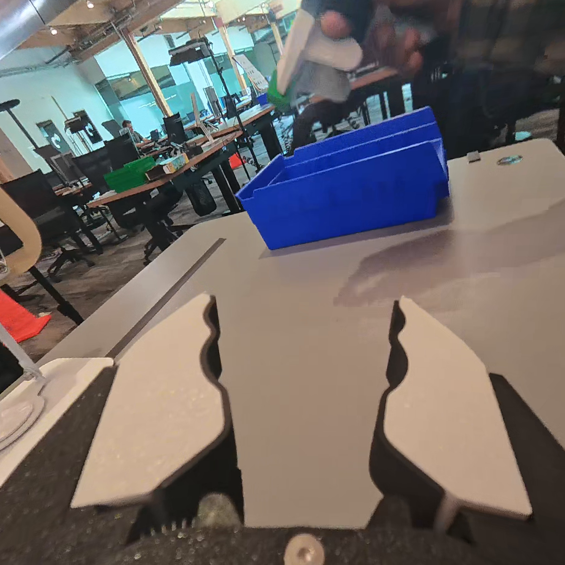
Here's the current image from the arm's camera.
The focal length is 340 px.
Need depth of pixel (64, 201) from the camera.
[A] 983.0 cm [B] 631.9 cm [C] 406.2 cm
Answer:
C
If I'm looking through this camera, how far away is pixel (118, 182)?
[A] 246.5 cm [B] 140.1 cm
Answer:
A
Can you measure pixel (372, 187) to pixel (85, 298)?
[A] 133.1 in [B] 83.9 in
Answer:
A
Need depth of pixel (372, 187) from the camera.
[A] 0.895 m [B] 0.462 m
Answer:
B
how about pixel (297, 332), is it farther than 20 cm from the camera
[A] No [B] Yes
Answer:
B
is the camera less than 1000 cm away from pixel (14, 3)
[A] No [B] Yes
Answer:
B
